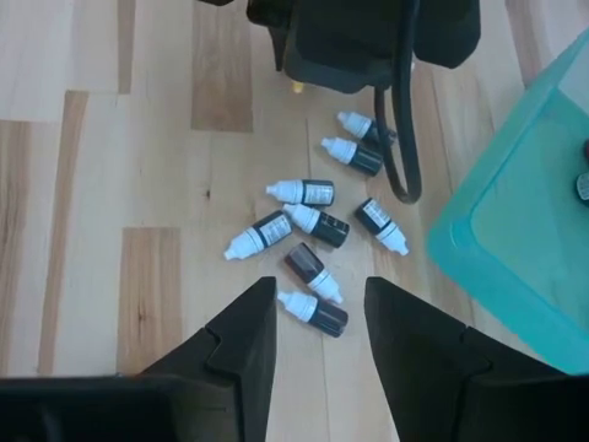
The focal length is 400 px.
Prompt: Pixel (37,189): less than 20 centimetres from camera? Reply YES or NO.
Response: NO

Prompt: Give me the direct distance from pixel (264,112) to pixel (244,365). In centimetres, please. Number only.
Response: 27.0

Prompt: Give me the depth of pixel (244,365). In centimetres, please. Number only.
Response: 6.2

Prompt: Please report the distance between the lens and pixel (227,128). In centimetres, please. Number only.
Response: 29.9

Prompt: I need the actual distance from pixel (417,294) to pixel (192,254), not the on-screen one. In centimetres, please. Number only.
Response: 16.8

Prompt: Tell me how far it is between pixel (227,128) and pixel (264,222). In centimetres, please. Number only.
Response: 8.2

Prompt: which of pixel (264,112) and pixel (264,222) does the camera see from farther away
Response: pixel (264,112)

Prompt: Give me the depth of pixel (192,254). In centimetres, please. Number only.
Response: 26.8

